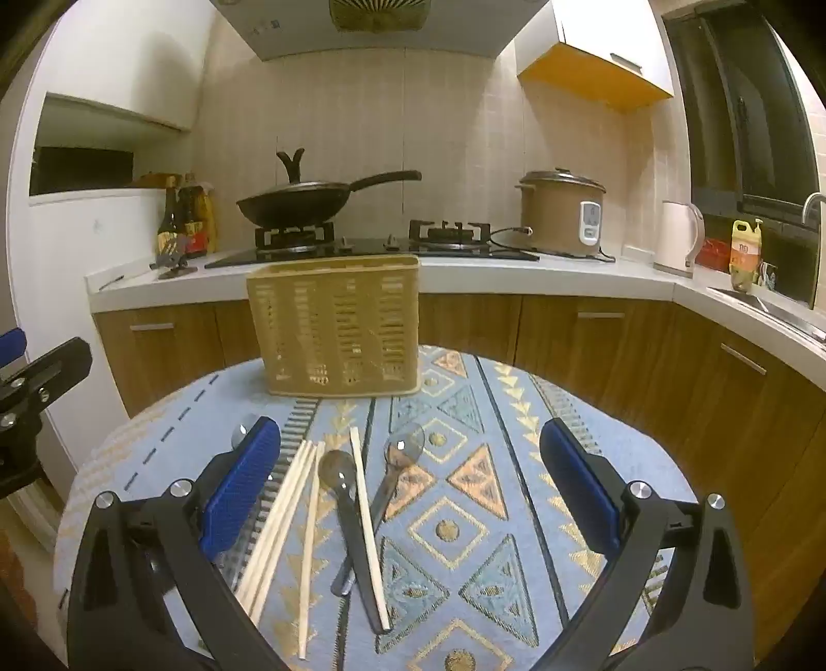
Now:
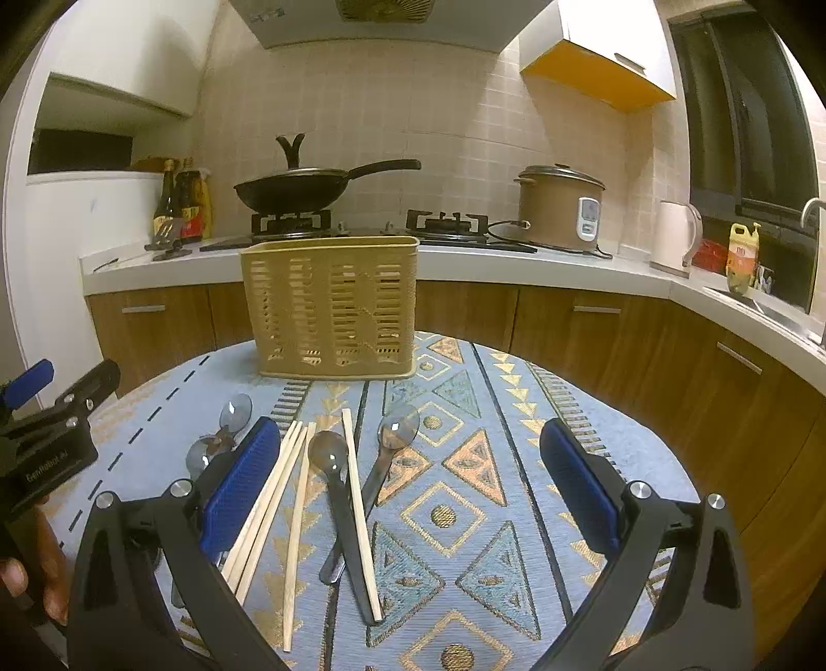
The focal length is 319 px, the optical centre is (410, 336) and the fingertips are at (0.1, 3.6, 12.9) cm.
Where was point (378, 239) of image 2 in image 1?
[380, 259]
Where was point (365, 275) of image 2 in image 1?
[368, 296]
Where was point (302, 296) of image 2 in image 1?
[307, 317]
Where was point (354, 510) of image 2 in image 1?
[363, 525]
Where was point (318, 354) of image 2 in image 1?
[325, 373]
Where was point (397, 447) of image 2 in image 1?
[403, 464]
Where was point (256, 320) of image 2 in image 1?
[263, 341]
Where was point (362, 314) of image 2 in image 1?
[367, 334]
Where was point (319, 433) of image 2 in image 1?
[329, 452]
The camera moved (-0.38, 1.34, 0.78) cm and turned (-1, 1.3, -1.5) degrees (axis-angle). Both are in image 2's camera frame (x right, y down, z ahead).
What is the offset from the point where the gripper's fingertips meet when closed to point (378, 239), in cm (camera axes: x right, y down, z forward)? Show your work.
In image 1: (380, 259)
Lens distortion: too large to triangulate
Depth: about 34.1 cm
Right of the camera: about -3.6 cm
Down from the camera: about -10.8 cm
Offset = (right, down, depth) - fingertips = (-3.6, -10.8, 34.1) - (0.1, 3.6, 12.9) = (-3.7, -14.4, 21.2) cm
Is that point where the fingertips would close? no
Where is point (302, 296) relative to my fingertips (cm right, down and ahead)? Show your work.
In image 1: (307, 317)
Lens distortion: too large to triangulate
Depth: about 29.6 cm
Right of the camera: about -10.6 cm
Down from the camera: about -3.9 cm
Offset = (right, down, depth) - fingertips = (-10.6, -3.9, 29.6) - (0.1, 3.6, 12.9) = (-10.7, -7.5, 16.7) cm
Is that point where the fingertips would close? no
